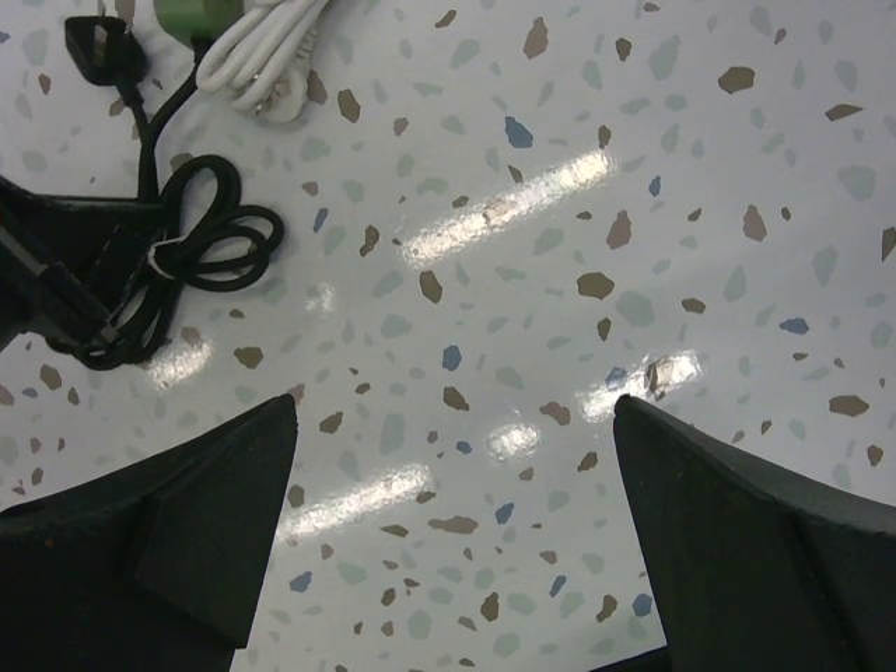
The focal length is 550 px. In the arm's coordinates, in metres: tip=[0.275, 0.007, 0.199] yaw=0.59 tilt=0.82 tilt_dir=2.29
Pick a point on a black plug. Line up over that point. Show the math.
Black plug: at (104, 48)
Going straight down, the gripper lands at: (501, 354)
Error right in the image ≈ -0.228 m
Error up in the image ≈ 0.179 m
Image right, in the arm's axes = (cos(yaw), sin(yaw)) = (cos(0.59), sin(0.59)) = (0.831, 0.556)
Image up, in the arm's axes = (-sin(yaw), cos(yaw)) = (-0.556, 0.831)
Move = error right · image right + error up · image up = -0.228 · (0.831, 0.556) + 0.179 · (-0.556, 0.831) = (-0.289, 0.022) m
New position = tip + move = (0.275, 0.007) + (-0.289, 0.022) = (-0.014, 0.029) m
Distance to move = √((-0.289)² + 0.022²) = 0.290 m
Lined up before the move (within 0.02 m)? 0.290 ≥ 0.02, so no
